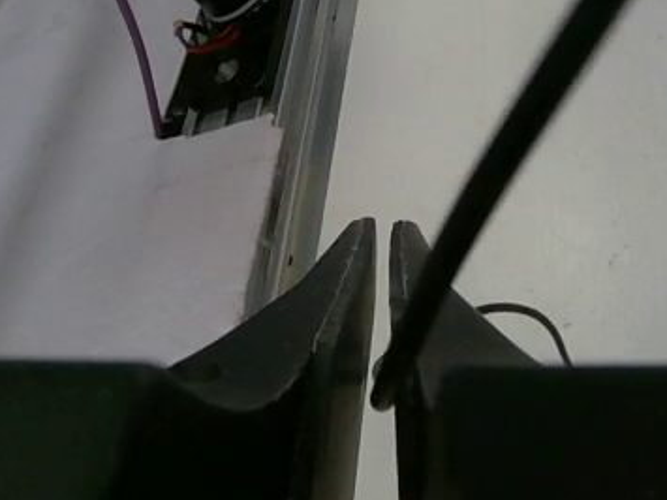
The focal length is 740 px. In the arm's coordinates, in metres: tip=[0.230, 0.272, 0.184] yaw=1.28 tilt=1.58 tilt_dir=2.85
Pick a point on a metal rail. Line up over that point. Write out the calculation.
Metal rail: at (305, 164)
Where the gripper would land: (598, 469)
Gap right in the image ≈ -0.152 m
Gap up in the image ≈ 0.199 m
Image right, in the arm's axes = (cos(yaw), sin(yaw)) = (cos(1.28), sin(1.28)) = (0.287, 0.958)
Image up, in the arm's axes = (-sin(yaw), cos(yaw)) = (-0.958, 0.287)
Move = gap right * image right + gap up * image up = -0.152 * (0.287, 0.958) + 0.199 * (-0.958, 0.287) = (-0.234, -0.089) m
Target = tip + move = (0.230, 0.272) + (-0.234, -0.089) = (-0.004, 0.183) m
Length of the move = sqrt((-0.234)^2 + (-0.089)^2) = 0.250 m
Already lined up (within 0.02 m)? 0.250 >= 0.02, so no
